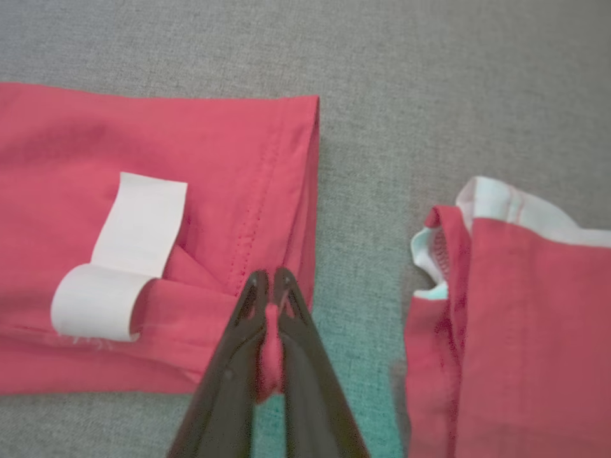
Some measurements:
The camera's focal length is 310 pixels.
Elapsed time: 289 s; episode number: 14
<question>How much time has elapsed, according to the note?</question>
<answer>289 s</answer>
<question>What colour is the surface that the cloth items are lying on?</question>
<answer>The surface is grey.</answer>
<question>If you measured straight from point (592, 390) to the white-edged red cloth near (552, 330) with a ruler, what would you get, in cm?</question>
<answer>about 2.0 cm</answer>
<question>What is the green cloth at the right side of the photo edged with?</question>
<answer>That cloth is red, not green; its edging is white.</answer>
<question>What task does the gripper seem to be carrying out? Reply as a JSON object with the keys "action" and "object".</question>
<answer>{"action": "folding", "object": "red cloth item"}</answer>
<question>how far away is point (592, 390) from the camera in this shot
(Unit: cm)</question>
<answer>about 9.5 cm</answer>
